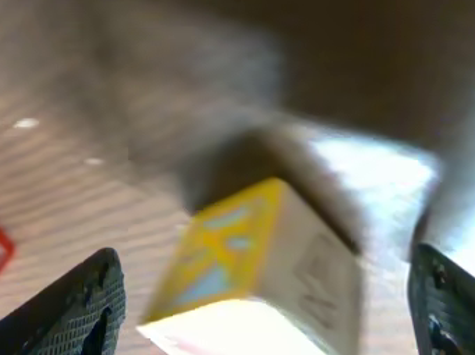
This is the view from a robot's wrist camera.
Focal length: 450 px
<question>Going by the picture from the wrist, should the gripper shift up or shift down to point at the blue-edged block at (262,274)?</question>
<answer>Up</answer>
